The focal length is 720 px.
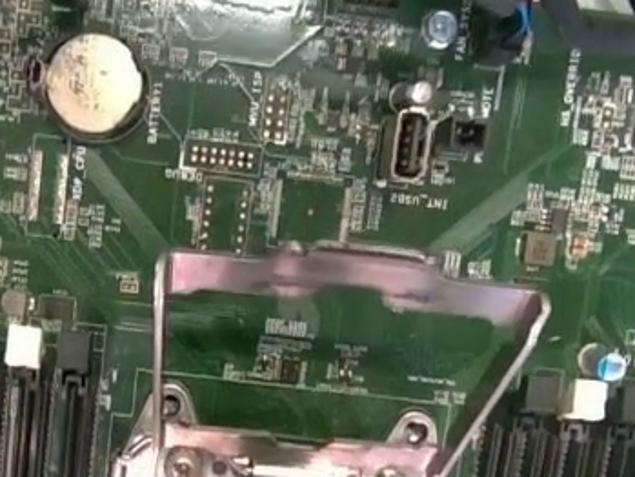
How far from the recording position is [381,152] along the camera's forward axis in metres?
0.162

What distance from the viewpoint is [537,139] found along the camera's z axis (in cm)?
16.9

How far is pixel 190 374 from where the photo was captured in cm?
15.8

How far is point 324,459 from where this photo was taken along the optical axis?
156mm

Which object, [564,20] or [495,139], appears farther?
[495,139]

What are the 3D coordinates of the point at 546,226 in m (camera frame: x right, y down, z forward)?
(0.051, -0.002, 0.169)

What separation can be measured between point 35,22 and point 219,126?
0.146 feet

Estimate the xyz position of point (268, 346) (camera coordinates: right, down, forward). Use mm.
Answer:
(-11, 24, 160)

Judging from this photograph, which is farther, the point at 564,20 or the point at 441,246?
the point at 441,246

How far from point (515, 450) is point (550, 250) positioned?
4.6 centimetres

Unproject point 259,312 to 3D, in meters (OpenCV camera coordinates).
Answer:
(-0.013, 0.016, 0.160)

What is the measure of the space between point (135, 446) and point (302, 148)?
0.076 m

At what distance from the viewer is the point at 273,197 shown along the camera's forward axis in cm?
16.0

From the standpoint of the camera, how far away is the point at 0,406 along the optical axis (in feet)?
0.488

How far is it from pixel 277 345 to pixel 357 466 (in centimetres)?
3.2

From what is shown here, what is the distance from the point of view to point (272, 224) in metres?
0.160

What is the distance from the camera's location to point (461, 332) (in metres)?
0.166

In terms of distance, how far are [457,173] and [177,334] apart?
7.1 centimetres

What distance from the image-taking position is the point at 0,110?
0.151m

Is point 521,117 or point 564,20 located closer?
point 564,20

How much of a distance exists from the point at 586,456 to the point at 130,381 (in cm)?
10.5
